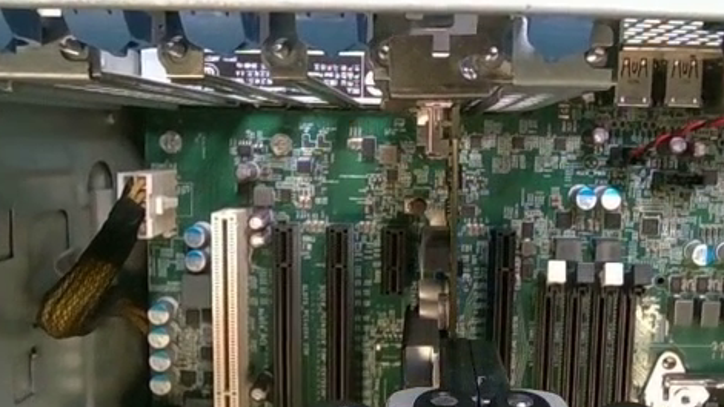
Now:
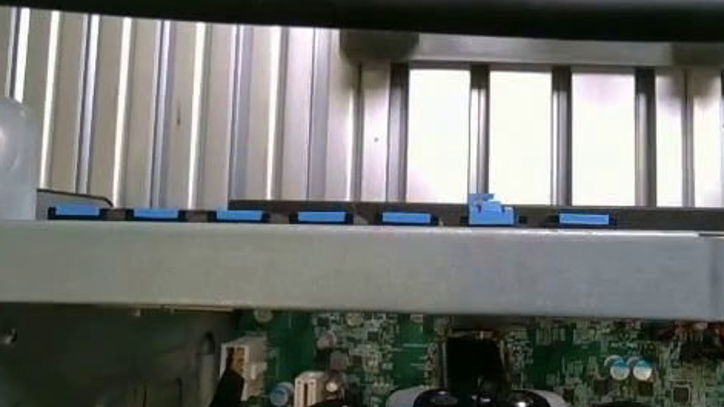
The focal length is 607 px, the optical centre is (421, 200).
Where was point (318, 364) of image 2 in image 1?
[240, 200]
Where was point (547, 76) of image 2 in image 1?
out of view
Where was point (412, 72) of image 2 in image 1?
out of view
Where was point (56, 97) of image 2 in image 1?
out of view
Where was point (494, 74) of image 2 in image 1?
out of view
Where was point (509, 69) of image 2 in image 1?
out of view
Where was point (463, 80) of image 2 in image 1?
out of view
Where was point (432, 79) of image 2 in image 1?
out of view
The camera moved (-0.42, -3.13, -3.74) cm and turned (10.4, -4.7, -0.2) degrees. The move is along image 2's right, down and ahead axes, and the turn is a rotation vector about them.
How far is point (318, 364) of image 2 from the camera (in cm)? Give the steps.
Match in image 1: (240, 200)
Lens distortion: small
Without the rotation = (240, 200) rotated by (-10.4, 4.7, 0.2) degrees = (290, 310)
Shift in y = 310 - 364 = -54 px
Pixels from centre = 310 - 200 = 110 px
Depth = (focal length × move down - pixels from centre × move ahead) / shift = (607 × (-3.13) - 110 × (-3.74)) / (-54) = (-1899.91 - (-411.4)) / (-54) = -1488.51 / (-54) = 27.6 cm
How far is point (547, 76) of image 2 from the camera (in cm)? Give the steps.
Match in image 1: out of view, so can't triangulate
Estimated depth ≈ 29.2 cm
